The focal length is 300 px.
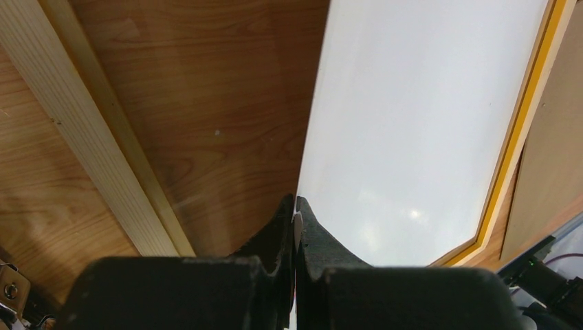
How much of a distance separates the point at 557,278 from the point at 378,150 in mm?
567

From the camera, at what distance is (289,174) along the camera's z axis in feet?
0.615

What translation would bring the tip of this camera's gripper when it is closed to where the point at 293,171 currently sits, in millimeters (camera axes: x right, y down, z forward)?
(-1, -15, 38)

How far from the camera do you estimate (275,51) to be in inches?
5.76

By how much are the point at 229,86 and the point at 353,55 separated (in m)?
0.071

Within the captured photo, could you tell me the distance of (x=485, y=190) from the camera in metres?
0.321

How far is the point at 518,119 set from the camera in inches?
10.86

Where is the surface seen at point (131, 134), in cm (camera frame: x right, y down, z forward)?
(-7.2, -1.5, 12.8)

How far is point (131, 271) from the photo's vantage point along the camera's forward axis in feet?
0.109

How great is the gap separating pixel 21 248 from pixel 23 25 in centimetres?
10.0

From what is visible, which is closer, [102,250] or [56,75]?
[56,75]

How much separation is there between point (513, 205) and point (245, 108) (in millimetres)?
418

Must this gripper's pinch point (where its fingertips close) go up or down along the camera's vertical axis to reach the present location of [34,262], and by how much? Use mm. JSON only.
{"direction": "down", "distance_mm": 27}

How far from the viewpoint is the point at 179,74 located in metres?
0.130

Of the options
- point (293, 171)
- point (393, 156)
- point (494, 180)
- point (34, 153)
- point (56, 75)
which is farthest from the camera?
point (494, 180)

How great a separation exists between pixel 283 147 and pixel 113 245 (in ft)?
0.342

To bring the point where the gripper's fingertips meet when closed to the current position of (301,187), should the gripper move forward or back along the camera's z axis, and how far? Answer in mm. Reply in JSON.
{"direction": "forward", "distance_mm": 45}

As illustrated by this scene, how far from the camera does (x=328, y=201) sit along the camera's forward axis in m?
0.211

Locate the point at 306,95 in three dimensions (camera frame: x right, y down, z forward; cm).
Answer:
(0.5, -4.0, 16.6)

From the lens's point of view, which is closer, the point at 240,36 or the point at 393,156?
the point at 240,36

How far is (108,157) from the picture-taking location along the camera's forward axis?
4.47 inches

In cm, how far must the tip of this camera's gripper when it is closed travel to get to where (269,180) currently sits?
3.8

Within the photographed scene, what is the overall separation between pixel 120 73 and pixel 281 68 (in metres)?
0.073

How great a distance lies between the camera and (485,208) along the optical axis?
0.343 meters

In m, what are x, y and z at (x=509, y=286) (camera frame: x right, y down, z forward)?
(0.423, 0.235, 0.583)

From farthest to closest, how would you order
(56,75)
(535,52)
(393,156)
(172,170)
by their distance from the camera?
(535,52)
(393,156)
(172,170)
(56,75)
